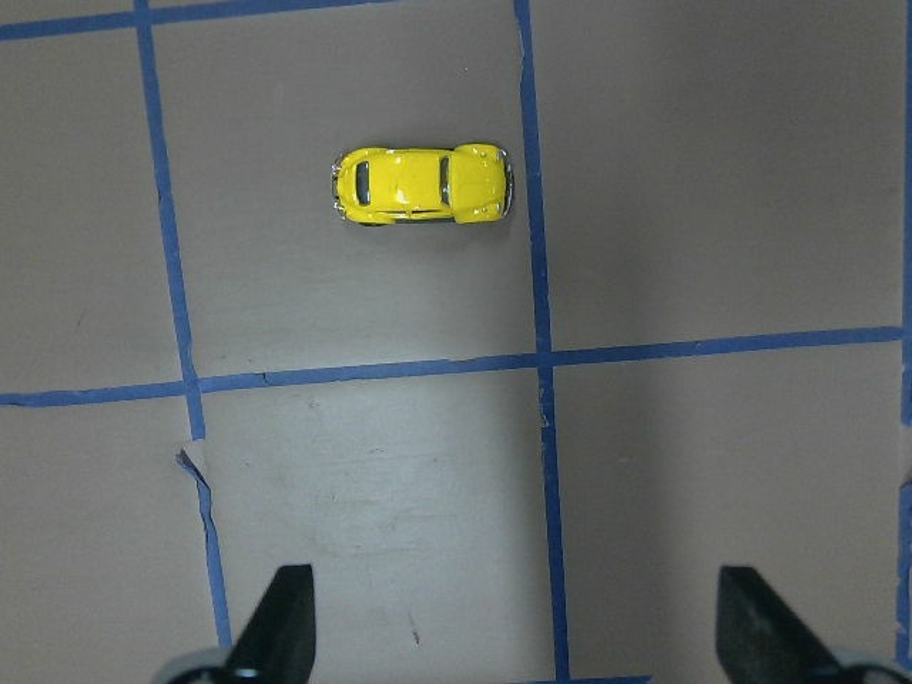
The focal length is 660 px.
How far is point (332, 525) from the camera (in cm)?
46.7
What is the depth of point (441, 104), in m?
0.427
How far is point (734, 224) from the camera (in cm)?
43.3
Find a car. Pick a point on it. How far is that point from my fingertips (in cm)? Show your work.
Where the fingertips would meet: pixel (511, 581), depth ≈ 16.0 cm
Car: pixel (385, 185), depth ≈ 39.9 cm
Ahead = object depth - fingertip depth = 39.9 - 16.0 = 23.9 cm
Right of the fingertips ≈ -5.7 cm
Down from the fingertips ≈ -15.3 cm
Straight-line distance = sqrt(ahead^2 + right^2 + down^2) = sqrt(23.9^2 + (-5.7)^2 + (-15.3)^2) = 28.9 cm
